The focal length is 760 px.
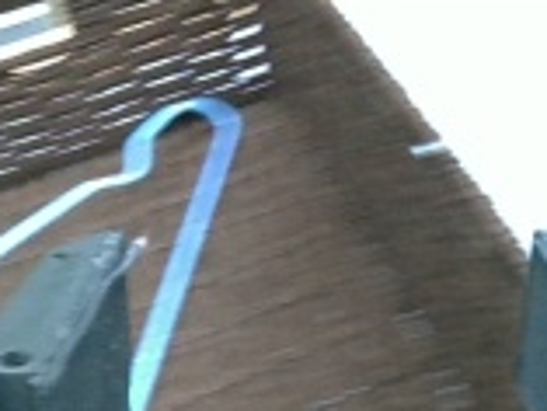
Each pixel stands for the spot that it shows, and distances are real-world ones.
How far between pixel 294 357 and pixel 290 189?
0.295ft

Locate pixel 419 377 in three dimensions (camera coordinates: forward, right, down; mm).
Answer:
(289, 56, 66)

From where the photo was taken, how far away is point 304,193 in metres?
0.359

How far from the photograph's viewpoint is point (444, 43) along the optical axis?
42.8 centimetres

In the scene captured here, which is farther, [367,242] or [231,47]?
[231,47]

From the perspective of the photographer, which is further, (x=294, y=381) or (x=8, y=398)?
(x=294, y=381)

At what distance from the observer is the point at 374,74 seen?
0.829 ft

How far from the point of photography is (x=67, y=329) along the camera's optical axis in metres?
0.079

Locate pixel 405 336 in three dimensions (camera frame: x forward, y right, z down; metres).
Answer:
(0.301, 0.053, 0.052)

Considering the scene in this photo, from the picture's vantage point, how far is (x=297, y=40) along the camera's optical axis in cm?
32.3

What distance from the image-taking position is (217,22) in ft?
1.206

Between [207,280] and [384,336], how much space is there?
8.3 cm

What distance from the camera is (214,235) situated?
35.1 cm

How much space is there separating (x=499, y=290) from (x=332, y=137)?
0.130 meters

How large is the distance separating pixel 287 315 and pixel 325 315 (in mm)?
16

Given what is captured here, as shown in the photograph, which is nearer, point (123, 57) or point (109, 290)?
point (109, 290)

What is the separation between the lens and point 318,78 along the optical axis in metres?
0.315

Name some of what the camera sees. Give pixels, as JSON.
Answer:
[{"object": "hanger", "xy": [182, 259]}]
